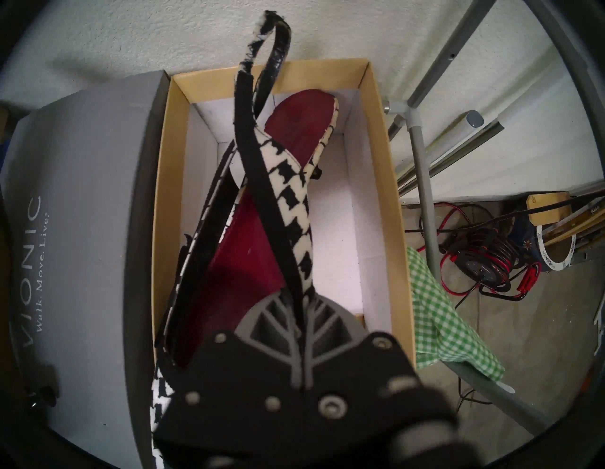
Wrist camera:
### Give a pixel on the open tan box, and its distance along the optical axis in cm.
column 379, row 164, 14.8 centimetres

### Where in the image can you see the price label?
price label not visible

